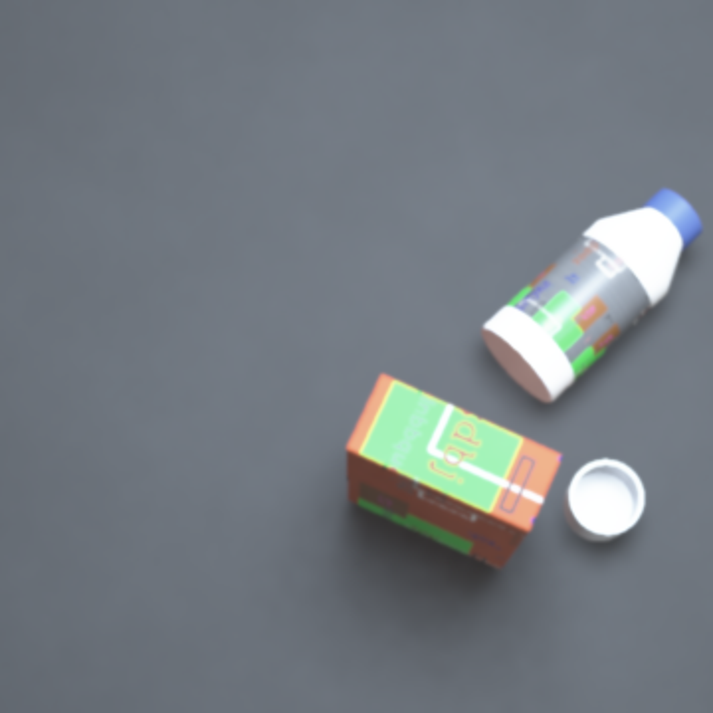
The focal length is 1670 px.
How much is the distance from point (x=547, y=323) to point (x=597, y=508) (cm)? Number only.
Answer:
9.7
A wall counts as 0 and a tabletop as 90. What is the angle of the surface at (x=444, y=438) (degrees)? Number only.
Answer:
90
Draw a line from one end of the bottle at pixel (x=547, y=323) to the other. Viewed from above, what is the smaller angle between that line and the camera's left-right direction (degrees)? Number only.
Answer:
43
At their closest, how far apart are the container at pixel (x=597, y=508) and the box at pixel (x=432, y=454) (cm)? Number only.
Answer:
1.7
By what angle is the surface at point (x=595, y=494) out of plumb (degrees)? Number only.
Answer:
90
